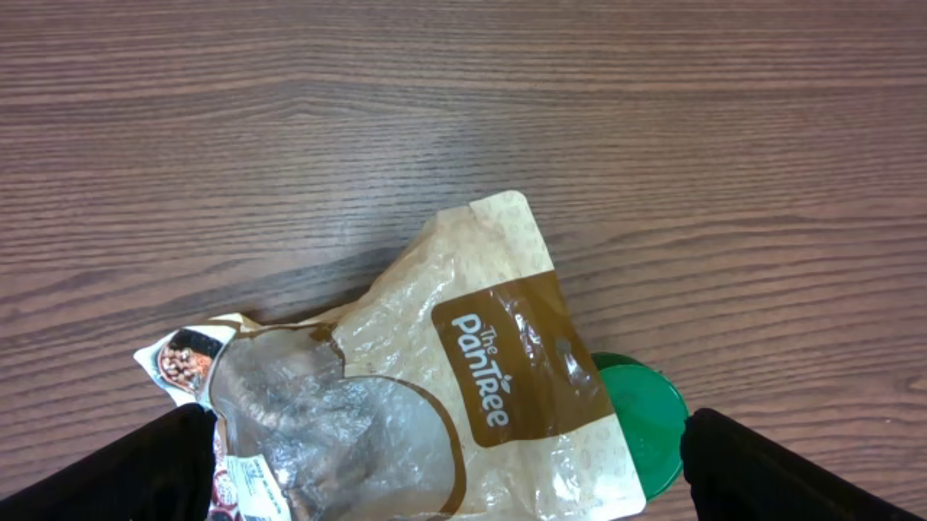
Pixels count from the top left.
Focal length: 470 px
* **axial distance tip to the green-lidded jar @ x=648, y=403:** 93mm
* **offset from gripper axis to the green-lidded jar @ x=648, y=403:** right 84mm, down 75mm
